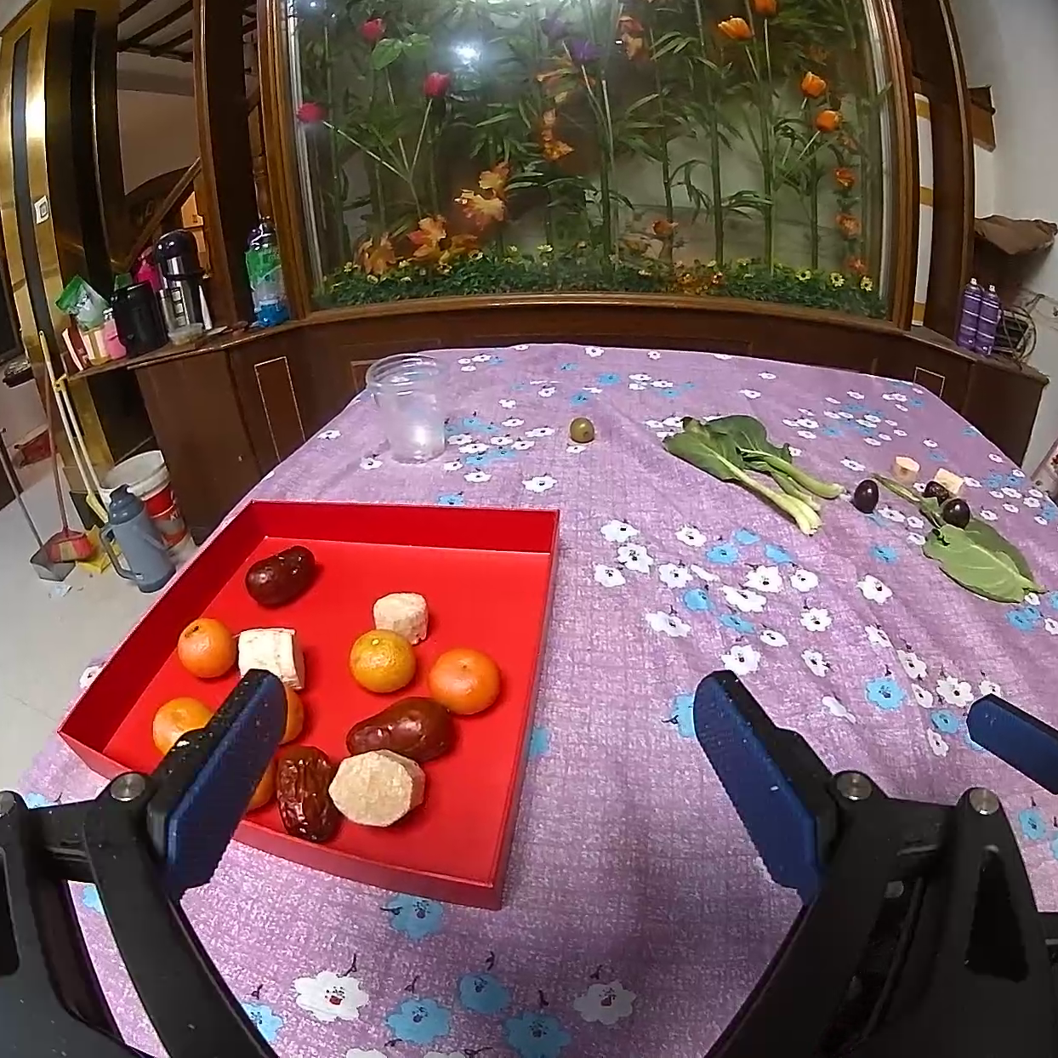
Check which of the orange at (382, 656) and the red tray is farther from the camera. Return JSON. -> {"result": "red tray"}
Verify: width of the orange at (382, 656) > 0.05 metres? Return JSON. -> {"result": false}
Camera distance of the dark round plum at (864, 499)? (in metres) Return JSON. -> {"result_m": 0.353}
